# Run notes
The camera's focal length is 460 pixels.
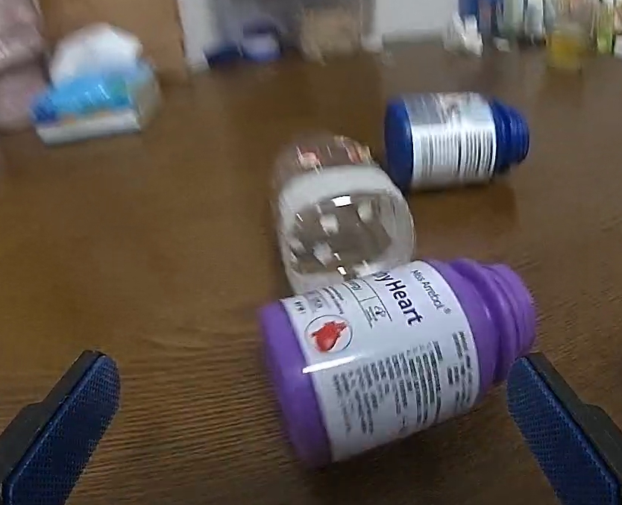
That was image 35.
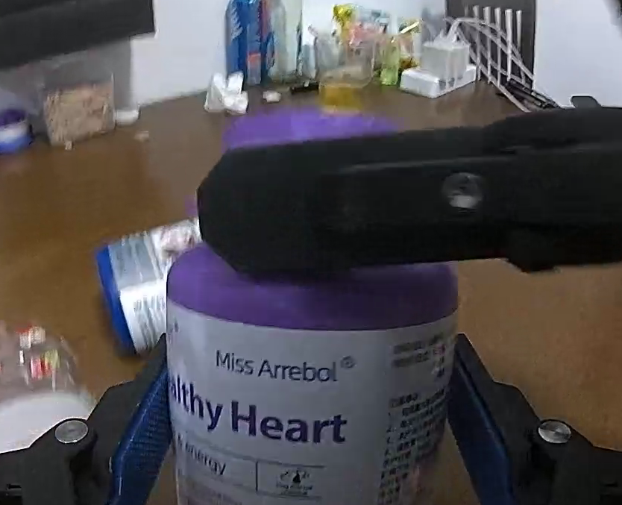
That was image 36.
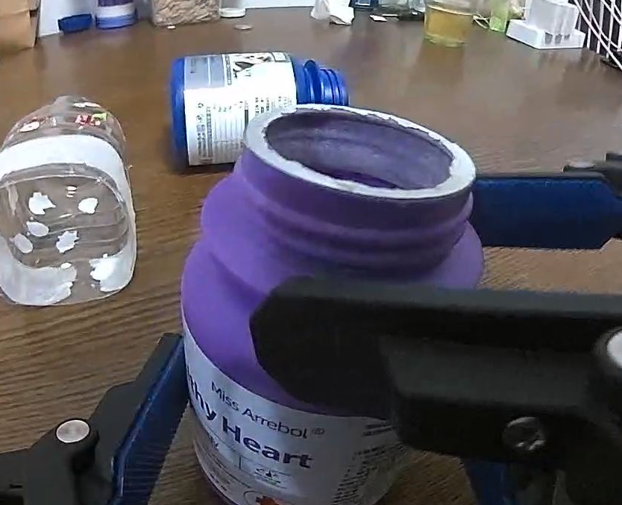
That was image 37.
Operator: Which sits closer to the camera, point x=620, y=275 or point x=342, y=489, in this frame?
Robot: Comparing point x=620, y=275 and point x=342, y=489, the smaller distance from the camera belongs to point x=342, y=489.
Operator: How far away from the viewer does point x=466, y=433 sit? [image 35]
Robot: Seen from the camera, point x=466, y=433 lies at a depth of 17.3 cm.
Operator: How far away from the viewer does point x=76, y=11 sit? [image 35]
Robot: Relative to the camera, point x=76, y=11 sits at a depth of 53.5 cm.
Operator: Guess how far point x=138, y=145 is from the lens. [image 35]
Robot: The distance from the camera to point x=138, y=145 is 43.2 cm.
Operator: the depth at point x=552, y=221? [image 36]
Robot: Point x=552, y=221 appears at a camera distance of 4.9 cm.
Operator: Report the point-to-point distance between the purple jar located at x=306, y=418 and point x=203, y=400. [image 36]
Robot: The distance separating the purple jar located at x=306, y=418 and point x=203, y=400 is roughly 2.0 cm.
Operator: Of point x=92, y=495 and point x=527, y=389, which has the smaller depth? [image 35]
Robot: Of point x=92, y=495 and point x=527, y=389, the camera is closer to point x=527, y=389.
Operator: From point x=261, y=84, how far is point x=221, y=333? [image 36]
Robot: From point x=261, y=84 to point x=221, y=333 it is 72.5 cm.
